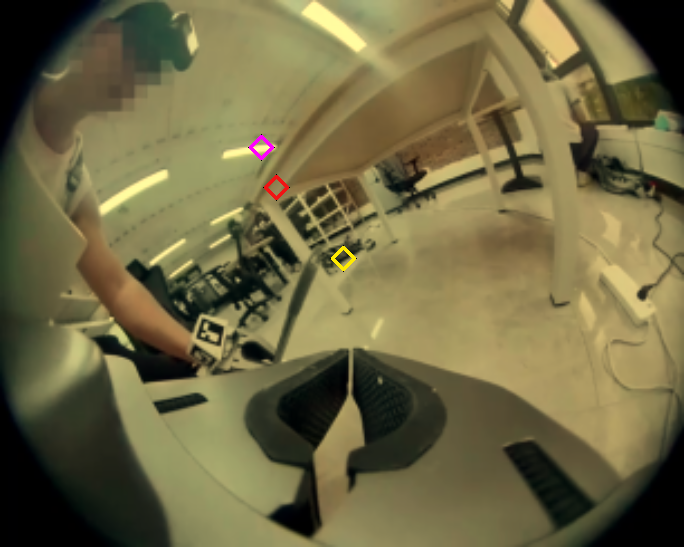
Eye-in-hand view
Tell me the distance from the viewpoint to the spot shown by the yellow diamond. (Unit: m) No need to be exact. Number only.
1.8

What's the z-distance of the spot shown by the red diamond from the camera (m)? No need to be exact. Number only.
0.5

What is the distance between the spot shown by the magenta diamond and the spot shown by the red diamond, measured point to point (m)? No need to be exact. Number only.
3.2

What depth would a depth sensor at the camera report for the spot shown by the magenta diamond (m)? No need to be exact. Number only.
2.4

